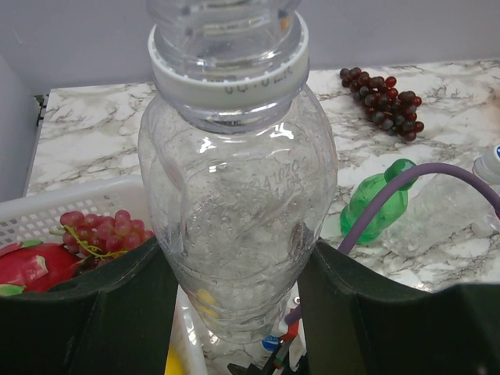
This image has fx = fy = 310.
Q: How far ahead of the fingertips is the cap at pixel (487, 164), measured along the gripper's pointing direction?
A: 0.119 metres
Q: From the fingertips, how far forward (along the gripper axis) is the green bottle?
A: 0.130 metres
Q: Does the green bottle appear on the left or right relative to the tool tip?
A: right
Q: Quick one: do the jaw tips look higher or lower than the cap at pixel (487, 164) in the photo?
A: lower
